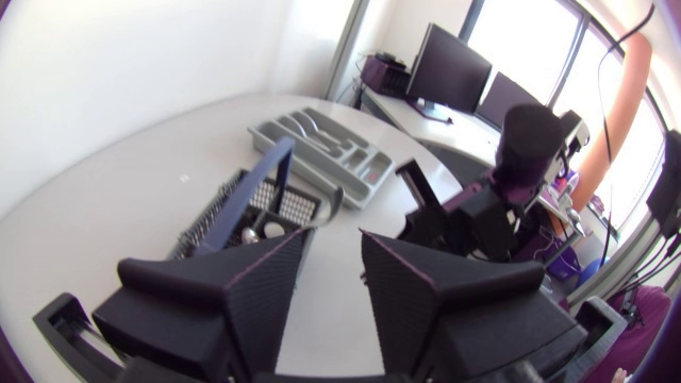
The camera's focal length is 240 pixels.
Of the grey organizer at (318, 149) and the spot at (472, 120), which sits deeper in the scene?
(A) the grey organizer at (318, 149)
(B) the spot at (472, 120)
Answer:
B
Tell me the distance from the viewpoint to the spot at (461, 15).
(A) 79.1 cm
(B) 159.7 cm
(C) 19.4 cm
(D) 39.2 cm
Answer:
B
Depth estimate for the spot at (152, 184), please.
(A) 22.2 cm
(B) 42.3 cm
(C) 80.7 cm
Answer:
B
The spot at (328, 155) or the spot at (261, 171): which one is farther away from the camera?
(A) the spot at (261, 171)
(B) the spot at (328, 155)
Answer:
B
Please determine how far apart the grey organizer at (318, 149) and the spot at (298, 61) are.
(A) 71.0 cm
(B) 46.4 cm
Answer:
A
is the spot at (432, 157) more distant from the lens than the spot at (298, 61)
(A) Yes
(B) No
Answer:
B
